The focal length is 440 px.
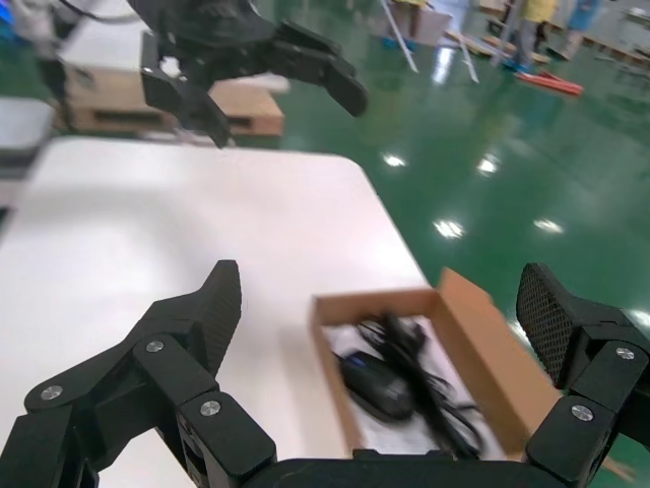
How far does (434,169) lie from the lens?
265.6cm

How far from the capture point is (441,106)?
346.6cm

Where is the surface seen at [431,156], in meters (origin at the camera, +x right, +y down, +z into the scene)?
(0.678, -0.558, 2.780)

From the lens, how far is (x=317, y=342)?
53.6cm

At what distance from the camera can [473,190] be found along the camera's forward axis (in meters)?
2.518

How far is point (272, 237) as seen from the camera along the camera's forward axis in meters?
0.699

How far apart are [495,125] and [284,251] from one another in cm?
310.6

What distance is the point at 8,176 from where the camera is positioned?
5.429 ft

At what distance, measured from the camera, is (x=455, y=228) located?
7.204ft

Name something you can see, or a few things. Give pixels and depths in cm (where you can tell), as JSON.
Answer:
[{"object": "mouse", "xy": [375, 383], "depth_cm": 47.9}, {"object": "box", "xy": [484, 336], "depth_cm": 52.7}, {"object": "cord", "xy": [410, 351]}]

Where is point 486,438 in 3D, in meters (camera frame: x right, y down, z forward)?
(0.177, 0.212, 0.467)

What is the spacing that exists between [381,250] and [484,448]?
0.330 m

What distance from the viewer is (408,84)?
148.11 inches

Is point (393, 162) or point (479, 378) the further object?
point (393, 162)

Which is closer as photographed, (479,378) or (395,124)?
(479,378)

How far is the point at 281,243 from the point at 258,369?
22.9cm

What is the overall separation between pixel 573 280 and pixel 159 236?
1933mm

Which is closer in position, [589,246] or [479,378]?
[479,378]
